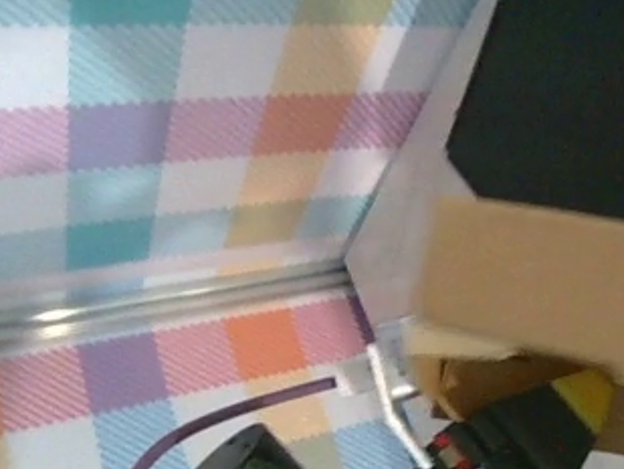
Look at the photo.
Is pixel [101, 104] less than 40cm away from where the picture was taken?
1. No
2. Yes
1. No
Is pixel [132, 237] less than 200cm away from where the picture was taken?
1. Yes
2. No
1. Yes
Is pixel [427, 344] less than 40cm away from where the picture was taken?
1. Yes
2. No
1. Yes
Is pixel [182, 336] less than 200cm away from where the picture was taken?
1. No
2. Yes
2. Yes
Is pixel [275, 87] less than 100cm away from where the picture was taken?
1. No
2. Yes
2. Yes
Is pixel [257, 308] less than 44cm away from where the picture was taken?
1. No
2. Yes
1. No
